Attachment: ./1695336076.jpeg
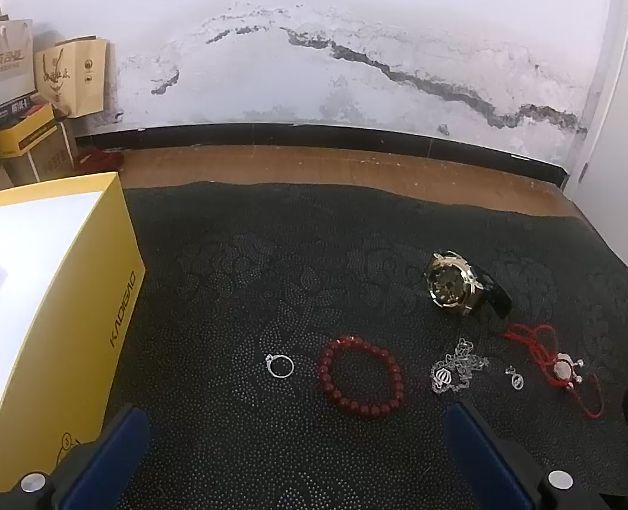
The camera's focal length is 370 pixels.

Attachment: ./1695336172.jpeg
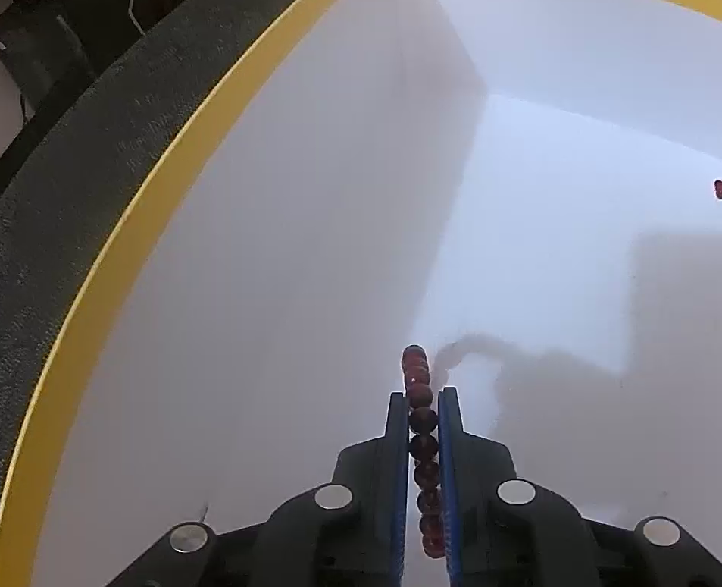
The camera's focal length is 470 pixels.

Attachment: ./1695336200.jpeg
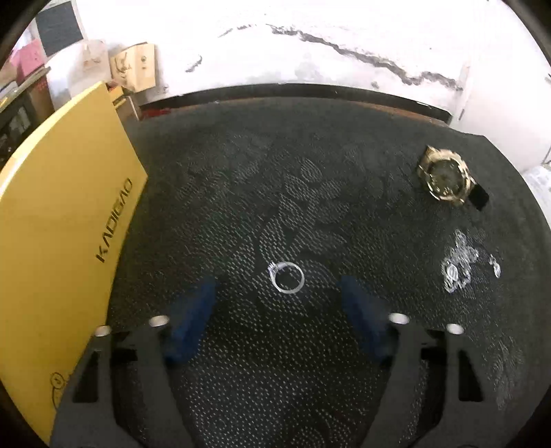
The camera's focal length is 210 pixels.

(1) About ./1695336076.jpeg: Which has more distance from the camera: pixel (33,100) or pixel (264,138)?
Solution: pixel (264,138)
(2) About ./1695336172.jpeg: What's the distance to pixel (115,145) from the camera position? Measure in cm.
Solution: 28.5
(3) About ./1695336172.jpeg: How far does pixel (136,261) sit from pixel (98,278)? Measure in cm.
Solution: 1.3
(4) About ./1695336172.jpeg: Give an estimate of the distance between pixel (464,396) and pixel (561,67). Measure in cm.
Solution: 18.0
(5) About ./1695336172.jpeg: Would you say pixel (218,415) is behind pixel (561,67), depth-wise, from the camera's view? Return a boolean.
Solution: False
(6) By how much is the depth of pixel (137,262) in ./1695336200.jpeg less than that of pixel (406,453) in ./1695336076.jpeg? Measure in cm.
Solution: 8.3
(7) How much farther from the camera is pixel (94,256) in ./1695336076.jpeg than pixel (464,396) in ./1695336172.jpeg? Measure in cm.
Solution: 3.6
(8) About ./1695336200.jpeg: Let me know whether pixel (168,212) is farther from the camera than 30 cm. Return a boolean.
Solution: False
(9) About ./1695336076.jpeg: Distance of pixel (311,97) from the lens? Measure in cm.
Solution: 145.0
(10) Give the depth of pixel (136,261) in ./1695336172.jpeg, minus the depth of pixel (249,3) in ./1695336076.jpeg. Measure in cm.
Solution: -106.1
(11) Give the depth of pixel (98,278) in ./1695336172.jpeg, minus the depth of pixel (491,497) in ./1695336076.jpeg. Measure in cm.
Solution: 2.8
